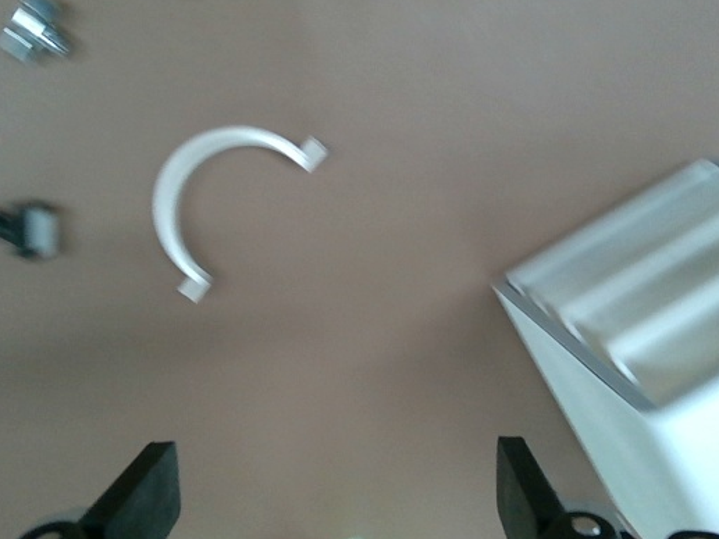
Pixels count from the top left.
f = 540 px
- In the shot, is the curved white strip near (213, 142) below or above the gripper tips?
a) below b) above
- b)
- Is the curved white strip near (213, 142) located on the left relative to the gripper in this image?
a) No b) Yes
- b)
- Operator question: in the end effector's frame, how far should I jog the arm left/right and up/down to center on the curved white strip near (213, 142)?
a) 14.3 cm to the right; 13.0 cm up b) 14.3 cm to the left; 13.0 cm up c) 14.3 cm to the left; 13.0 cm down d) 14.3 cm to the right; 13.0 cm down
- b)
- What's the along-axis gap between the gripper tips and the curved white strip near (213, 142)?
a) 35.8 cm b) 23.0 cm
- a)
